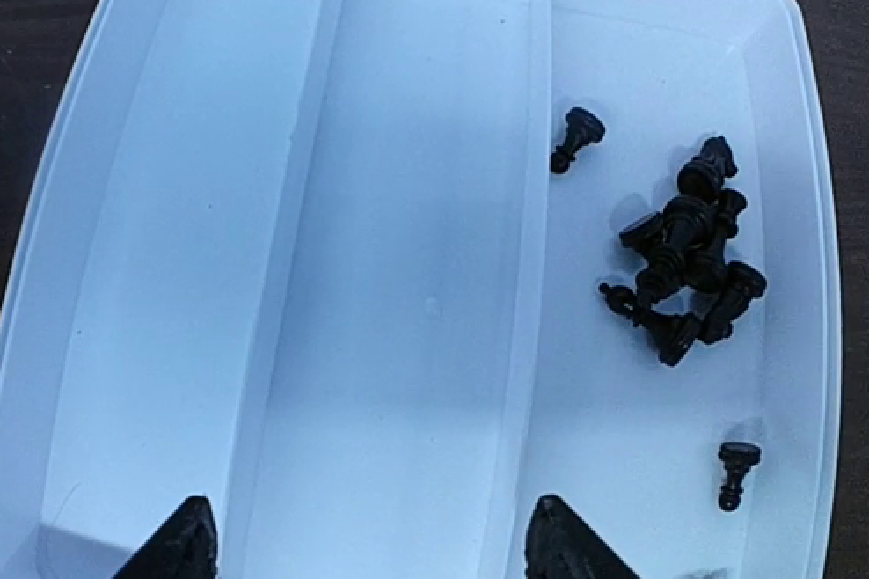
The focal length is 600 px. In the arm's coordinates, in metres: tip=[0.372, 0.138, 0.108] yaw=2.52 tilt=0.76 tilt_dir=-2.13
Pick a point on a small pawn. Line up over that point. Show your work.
Small pawn: pixel (702, 176)
Where the gripper would land: (389, 477)
Offset right in the image ≈ 0.117 m
Offset up in the image ≈ 0.095 m
Image right, in the arm's axes = (cos(yaw), sin(yaw)) = (cos(2.52), sin(2.52)) = (-0.813, 0.582)
Image up, in the arm's axes = (-sin(yaw), cos(yaw)) = (-0.582, -0.813)
Move = offset right × image right + offset up × image up = 0.117 × (-0.813, 0.582) + 0.095 × (-0.582, -0.813) = (-0.150, -0.009) m
Target = tip + move = (0.372, 0.138) + (-0.150, -0.009) = (0.222, 0.129) m
Length of the move = √((-0.150)² + (-0.009)²) = 0.150 m
Lined up before the move (within 0.02 m)? 0.150 ≥ 0.02, so no
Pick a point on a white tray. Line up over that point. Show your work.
White tray: pixel (289, 259)
Where the gripper would land: (389, 477)
Offset right in the image ≈ -0.033 m
Offset up in the image ≈ 0.074 m
Image right, in the arm's axes = (cos(yaw), sin(yaw)) = (cos(2.52), sin(2.52)) = (-0.813, 0.582)
Image up, in the arm's axes = (-sin(yaw), cos(yaw)) = (-0.582, -0.813)
Move = offset right × image right + offset up × image up = -0.033 × (-0.813, 0.582) + 0.074 × (-0.582, -0.813) = (-0.016, -0.079) m
Target = tip + move = (0.372, 0.138) + (-0.016, -0.079) = (0.356, 0.059) m
Length of the move = √((-0.016)² + (-0.079)²) = 0.081 m
Lined up before the move (within 0.02 m)? 0.081 ≥ 0.02, so no
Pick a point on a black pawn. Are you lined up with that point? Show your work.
Black pawn: pixel (737, 454)
Where the gripper would land: (389, 477)
Offset right in the image ≈ 0.120 m
Offset up in the image ≈ -0.004 m
Image right, in the arm's axes = (cos(yaw), sin(yaw)) = (cos(2.52), sin(2.52)) = (-0.813, 0.582)
Image up, in the arm's axes = (-sin(yaw), cos(yaw)) = (-0.582, -0.813)
Move = offset right × image right + offset up × image up = 0.120 × (-0.813, 0.582) + (-0.004) × (-0.582, -0.813) = (-0.095, 0.073) m
Target = tip + move = (0.372, 0.138) + (-0.095, 0.073) = (0.277, 0.211) m
Length of the move = √((-0.095)² + 0.073²) = 0.120 m
Lined up (within 0.02 m)? 0.120 ≥ 0.02, so no
